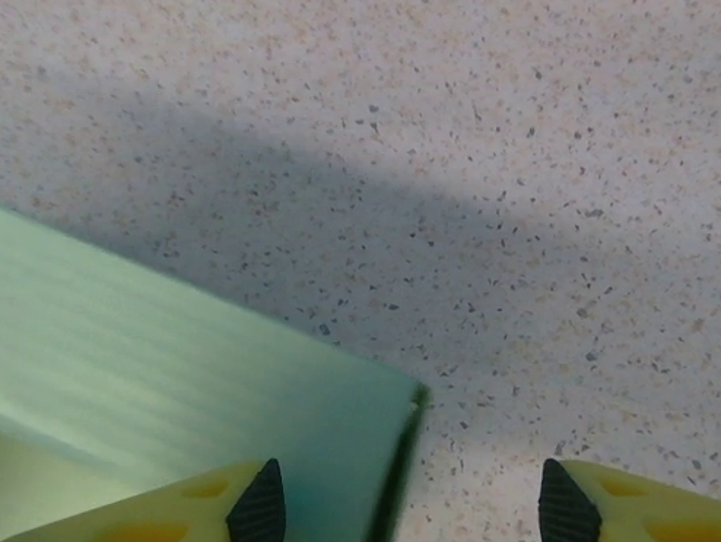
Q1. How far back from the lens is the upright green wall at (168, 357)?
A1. 12 centimetres

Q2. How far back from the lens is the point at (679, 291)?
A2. 21 centimetres

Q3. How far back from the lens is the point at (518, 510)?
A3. 19 centimetres

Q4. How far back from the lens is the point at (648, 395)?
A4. 20 centimetres

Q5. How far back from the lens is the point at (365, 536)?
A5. 10 centimetres

